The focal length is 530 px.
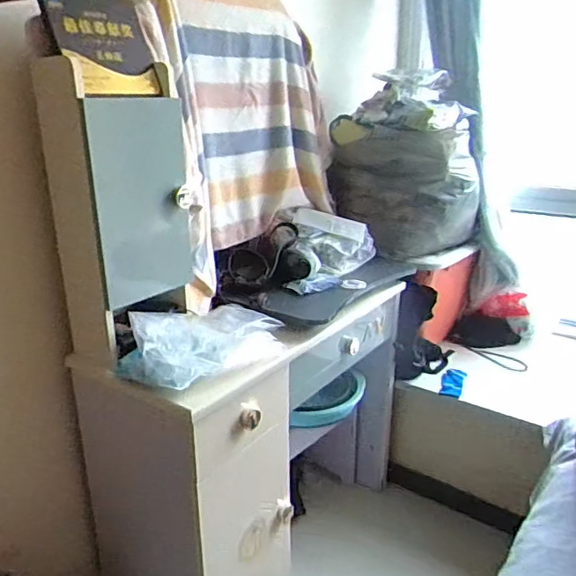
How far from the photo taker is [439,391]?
176.7cm

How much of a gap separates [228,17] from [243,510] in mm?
1214

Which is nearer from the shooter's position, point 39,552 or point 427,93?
point 39,552

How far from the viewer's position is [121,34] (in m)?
1.069

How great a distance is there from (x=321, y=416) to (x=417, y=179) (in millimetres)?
857

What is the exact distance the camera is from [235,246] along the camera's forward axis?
1512mm

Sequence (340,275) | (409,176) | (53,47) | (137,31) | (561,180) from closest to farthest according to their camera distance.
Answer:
(53,47), (137,31), (340,275), (409,176), (561,180)

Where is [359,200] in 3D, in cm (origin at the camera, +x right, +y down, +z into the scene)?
(26.3, -32.1, 195.9)

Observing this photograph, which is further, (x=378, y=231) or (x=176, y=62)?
(x=378, y=231)

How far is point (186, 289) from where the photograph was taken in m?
1.291

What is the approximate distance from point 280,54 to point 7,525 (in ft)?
4.663

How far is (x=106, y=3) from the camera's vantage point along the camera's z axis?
1.090 meters

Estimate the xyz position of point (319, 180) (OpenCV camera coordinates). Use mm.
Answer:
(102, -348, 1738)

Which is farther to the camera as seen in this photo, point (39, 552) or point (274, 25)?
point (274, 25)

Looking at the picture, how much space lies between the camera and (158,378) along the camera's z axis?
1.030 m

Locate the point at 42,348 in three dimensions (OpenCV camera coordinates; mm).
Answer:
(-563, 138, 1227)

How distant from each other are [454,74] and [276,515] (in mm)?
1546

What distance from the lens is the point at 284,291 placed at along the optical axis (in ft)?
4.980

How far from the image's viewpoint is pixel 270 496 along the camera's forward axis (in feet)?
4.324

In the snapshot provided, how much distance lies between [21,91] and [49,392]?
2.166ft

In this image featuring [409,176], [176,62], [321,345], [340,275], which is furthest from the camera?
[409,176]

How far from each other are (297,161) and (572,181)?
4.453 ft

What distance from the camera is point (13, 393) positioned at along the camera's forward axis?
1224mm
